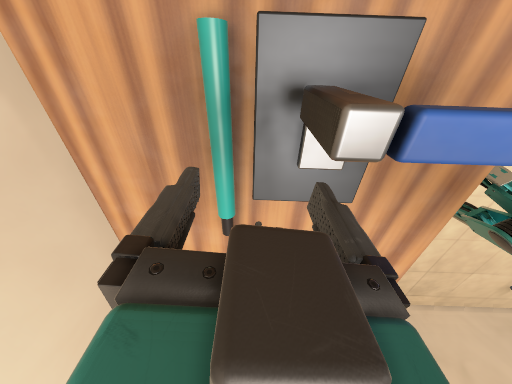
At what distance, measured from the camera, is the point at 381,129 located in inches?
3.59

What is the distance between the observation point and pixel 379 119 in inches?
3.49

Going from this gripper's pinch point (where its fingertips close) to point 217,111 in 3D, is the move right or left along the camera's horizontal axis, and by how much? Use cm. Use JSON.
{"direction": "left", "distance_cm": 4.2}

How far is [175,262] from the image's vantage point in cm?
6.6

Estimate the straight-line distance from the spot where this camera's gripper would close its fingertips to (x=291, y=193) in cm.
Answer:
13.9

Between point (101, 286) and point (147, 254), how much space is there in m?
0.019

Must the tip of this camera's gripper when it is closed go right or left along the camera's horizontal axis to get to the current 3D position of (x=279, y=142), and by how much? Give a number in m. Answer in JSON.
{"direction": "right", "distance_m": 0.030}

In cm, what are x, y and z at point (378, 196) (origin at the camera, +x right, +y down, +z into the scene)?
(19.1, 0.7, 29.0)

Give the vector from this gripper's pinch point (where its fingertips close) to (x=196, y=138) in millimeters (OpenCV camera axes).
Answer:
(-79, -67, 85)

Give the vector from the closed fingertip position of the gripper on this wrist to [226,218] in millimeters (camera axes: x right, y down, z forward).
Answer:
(-46, 44, 129)

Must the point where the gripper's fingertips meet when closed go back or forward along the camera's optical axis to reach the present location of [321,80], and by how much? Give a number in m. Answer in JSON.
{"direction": "forward", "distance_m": 0.044}

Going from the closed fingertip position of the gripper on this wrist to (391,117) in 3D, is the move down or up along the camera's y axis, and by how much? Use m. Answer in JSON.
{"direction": "up", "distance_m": 0.032}

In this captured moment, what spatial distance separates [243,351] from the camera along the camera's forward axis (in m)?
0.031

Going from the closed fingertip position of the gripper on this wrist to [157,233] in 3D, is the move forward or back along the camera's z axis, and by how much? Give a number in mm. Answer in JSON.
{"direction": "back", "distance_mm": 70}

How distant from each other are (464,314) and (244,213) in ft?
10.663

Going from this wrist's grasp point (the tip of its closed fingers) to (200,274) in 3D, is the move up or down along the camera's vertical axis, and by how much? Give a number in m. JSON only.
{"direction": "down", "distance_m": 0.031}

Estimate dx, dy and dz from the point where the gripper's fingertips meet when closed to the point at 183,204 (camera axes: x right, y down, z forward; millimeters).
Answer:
(-43, 10, -50)

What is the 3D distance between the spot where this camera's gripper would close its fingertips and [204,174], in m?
0.140

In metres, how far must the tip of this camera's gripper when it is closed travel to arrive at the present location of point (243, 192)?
0.133

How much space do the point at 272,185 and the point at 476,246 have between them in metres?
2.313
